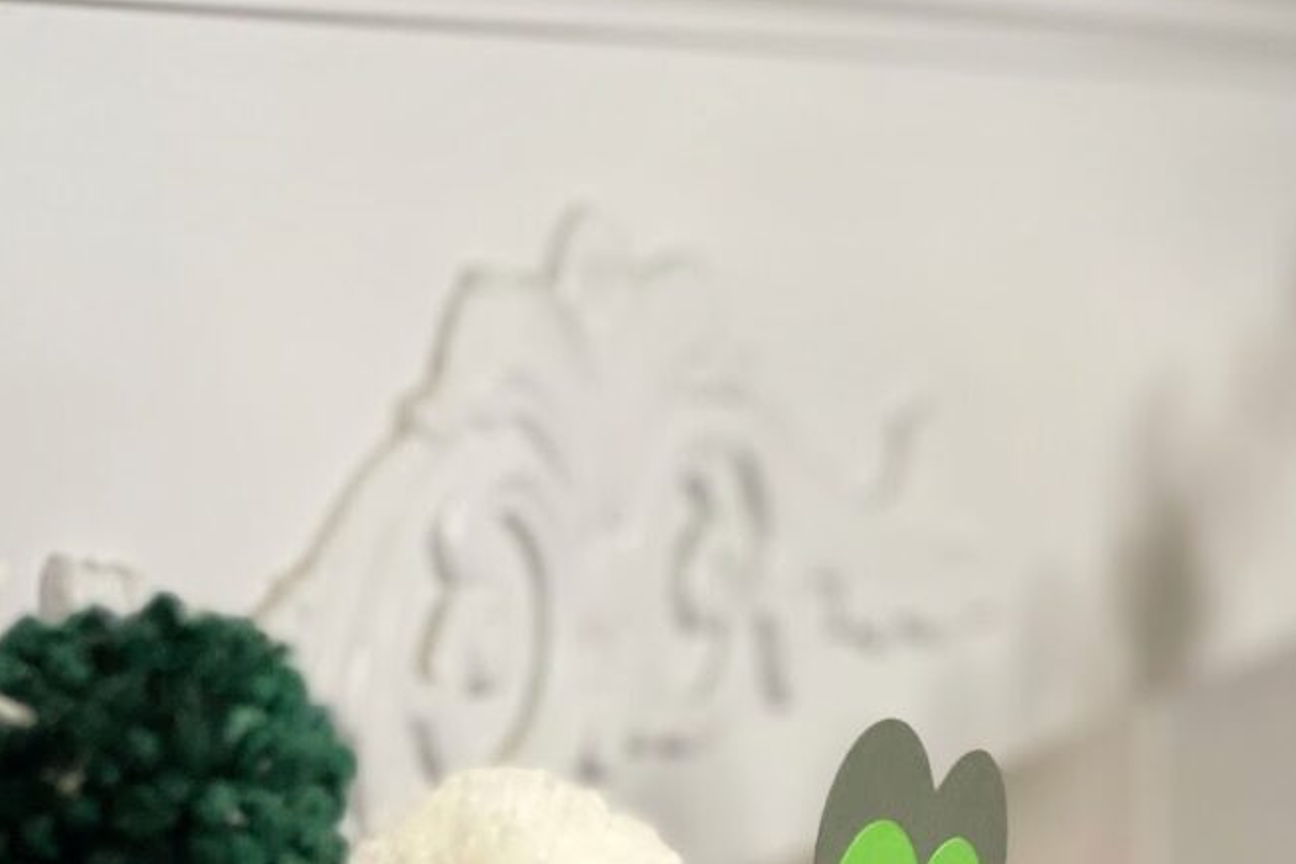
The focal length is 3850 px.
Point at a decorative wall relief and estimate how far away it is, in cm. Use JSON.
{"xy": [596, 536], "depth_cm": 77.4}
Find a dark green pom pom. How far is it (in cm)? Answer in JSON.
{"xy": [131, 815], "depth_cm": 49.2}
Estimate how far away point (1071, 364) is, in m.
1.007
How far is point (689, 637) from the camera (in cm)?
82.7
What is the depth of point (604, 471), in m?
0.773
